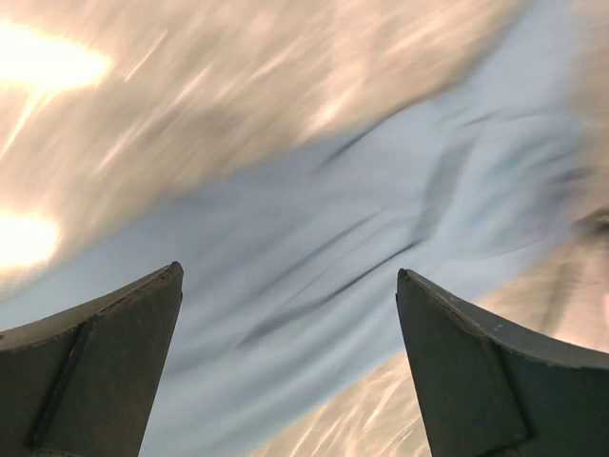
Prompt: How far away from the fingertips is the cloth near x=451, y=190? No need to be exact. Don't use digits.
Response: twelve inches

